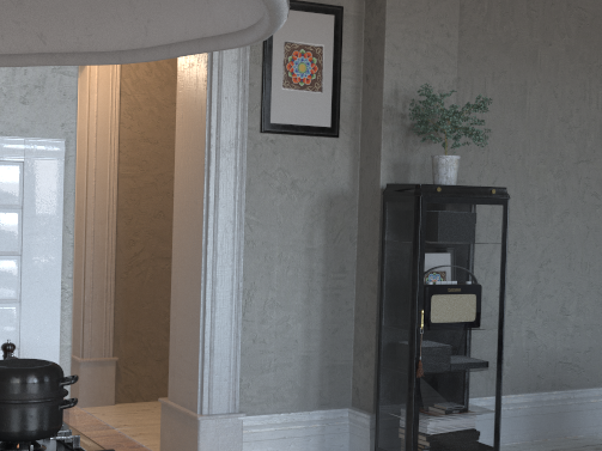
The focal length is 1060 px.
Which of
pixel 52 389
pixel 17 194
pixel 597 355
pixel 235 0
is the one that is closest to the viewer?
pixel 235 0

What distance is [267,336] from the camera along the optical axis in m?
5.33

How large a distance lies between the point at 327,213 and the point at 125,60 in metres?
4.96

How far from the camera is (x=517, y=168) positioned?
6109 mm

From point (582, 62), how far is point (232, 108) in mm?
2340

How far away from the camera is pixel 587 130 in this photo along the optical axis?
637cm

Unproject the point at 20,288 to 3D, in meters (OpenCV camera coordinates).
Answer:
(-0.71, 0.16, 2.67)

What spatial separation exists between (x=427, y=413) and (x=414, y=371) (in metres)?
0.22

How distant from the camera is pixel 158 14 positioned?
503mm

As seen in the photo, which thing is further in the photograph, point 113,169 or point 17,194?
point 113,169

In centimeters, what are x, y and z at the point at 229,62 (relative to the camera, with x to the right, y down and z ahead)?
(-35, -79, 514)

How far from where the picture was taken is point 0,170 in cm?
263

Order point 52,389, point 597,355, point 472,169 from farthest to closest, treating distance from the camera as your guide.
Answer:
1. point 597,355
2. point 472,169
3. point 52,389

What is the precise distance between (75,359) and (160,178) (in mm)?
1290

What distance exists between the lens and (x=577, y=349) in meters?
6.40

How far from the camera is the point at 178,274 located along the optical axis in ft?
17.7

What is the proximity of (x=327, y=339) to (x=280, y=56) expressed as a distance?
4.82 ft

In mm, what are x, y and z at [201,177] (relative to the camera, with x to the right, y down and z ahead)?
(-486, -233, 5160)

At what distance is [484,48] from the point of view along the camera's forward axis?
5.95 m

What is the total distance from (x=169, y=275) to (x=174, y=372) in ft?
5.42

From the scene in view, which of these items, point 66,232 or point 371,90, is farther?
point 371,90

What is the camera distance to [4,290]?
2.65 m

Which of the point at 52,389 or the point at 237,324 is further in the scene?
the point at 237,324
